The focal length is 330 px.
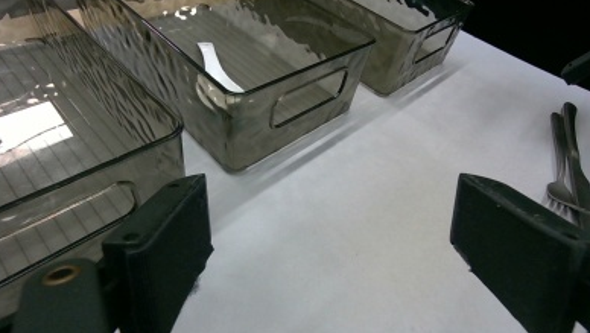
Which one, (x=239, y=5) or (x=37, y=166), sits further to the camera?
(x=239, y=5)

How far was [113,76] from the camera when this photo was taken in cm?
22.0

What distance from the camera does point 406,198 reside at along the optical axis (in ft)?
0.876

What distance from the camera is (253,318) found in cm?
18.9

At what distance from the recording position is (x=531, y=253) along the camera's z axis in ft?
0.220

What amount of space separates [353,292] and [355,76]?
181mm

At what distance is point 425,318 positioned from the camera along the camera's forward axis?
0.203 meters

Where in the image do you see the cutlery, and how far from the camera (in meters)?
(574, 160), 0.327 meters

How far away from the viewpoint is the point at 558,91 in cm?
43.4

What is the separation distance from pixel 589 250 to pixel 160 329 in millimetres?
85

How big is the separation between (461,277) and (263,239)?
14.0 cm

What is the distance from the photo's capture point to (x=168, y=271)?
72 mm

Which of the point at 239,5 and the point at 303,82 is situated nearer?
the point at 303,82

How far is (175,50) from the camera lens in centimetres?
22.4

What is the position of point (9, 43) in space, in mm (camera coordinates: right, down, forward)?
(-266, -115, 316)

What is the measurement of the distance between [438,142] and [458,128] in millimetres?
40

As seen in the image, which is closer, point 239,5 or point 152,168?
point 152,168

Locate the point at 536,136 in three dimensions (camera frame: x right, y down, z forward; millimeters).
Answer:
(267, -34, 355)
